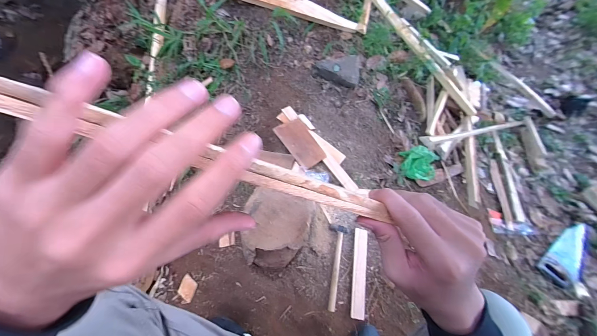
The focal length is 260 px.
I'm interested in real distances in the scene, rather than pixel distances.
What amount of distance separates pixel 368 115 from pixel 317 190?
37.72 inches

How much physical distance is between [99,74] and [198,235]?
0.106 metres

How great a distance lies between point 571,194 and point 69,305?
2359mm

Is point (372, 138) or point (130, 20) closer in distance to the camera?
point (372, 138)

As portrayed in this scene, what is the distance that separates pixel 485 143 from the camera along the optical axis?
1542 millimetres

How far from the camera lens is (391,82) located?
123.0 cm

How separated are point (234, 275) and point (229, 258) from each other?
0.051m

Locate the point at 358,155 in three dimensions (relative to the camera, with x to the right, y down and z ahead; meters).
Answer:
(0.230, -0.047, 1.008)

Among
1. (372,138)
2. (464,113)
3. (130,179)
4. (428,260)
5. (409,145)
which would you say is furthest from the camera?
(464,113)

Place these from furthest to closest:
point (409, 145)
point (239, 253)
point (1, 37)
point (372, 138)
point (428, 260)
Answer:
point (1, 37) > point (409, 145) > point (372, 138) > point (239, 253) > point (428, 260)

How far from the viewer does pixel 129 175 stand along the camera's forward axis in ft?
0.376

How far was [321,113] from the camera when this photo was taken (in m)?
1.020

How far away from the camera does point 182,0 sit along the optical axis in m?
1.141

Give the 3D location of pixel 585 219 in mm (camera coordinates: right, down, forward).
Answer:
(1665, 300, 1527)

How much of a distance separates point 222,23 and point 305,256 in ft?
2.966

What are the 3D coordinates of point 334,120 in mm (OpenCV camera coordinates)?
(142, -187, 1024)

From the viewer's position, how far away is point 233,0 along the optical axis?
110.5cm

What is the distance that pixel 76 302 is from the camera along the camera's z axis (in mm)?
172

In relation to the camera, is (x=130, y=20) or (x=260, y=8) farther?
(x=130, y=20)

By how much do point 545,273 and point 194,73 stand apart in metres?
1.737

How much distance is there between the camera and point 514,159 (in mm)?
1612

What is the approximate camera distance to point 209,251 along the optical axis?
2.627 feet

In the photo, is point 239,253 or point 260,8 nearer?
point 239,253
